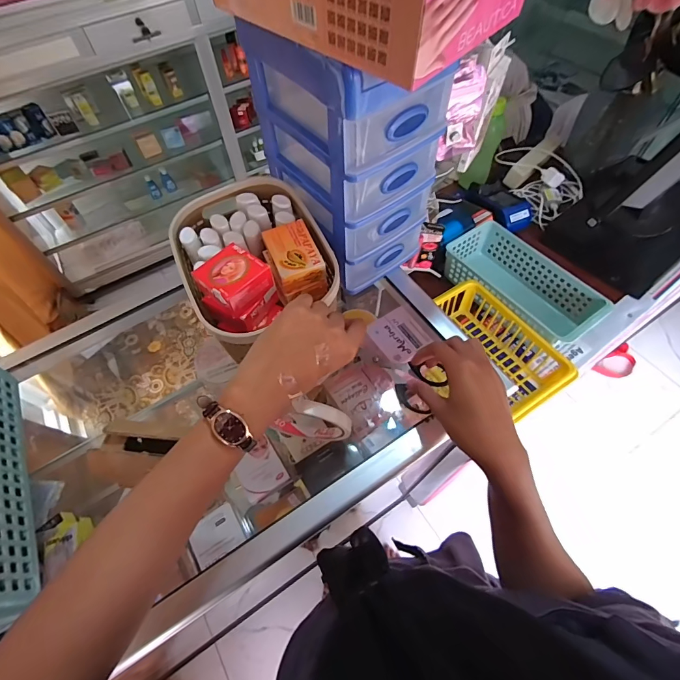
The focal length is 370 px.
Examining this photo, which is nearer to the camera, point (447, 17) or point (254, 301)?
point (447, 17)

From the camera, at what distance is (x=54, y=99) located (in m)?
1.290

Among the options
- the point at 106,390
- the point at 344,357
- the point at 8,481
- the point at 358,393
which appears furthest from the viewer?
the point at 106,390

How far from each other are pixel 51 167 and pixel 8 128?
204 millimetres

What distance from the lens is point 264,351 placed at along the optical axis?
0.298m

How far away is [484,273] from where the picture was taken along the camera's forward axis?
0.849 m

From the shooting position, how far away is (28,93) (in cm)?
125.5

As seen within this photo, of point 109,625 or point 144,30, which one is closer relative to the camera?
point 109,625

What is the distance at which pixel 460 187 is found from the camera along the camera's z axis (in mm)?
950

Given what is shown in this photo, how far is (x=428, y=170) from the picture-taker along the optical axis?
426 millimetres

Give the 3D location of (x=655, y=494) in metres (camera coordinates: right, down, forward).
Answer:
(1.081, 0.532, 1.286)

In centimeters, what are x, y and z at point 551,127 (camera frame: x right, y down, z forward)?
(69.9, -70.2, 125.6)

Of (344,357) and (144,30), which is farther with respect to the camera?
(144,30)

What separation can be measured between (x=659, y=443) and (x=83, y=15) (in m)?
2.373

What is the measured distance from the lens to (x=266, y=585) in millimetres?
1252

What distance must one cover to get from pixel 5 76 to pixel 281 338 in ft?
5.364

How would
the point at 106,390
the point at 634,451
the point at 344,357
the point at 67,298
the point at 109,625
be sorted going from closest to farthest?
1. the point at 109,625
2. the point at 344,357
3. the point at 634,451
4. the point at 106,390
5. the point at 67,298

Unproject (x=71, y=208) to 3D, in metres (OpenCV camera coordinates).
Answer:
(-1.118, -0.544, 1.514)

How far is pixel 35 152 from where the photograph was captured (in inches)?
51.84

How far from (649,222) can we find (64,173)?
1.896m

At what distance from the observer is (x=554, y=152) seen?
0.951 meters

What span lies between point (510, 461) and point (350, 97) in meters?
0.329

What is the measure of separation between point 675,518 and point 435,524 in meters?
0.785
